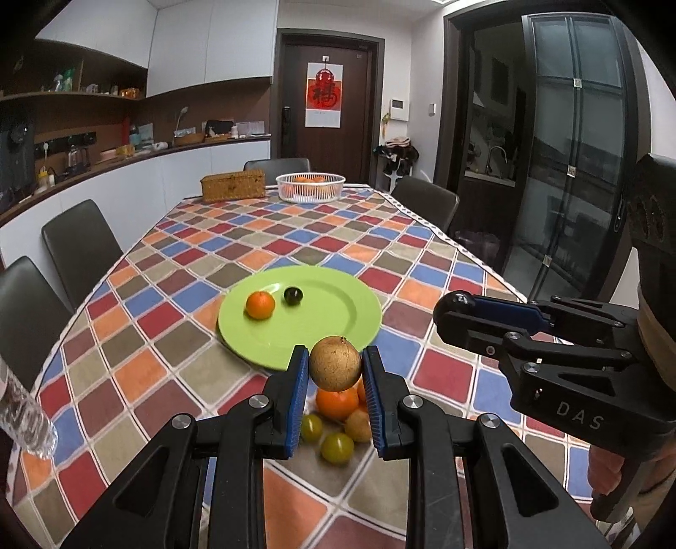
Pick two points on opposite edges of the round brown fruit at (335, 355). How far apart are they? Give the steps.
Actual size ≈ 2.8 cm
Edges: (335, 335), (335, 392)
Apparent size = 392 − 335 = 57 px
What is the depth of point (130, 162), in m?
1.082
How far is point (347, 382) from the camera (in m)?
0.114
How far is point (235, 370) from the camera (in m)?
0.272
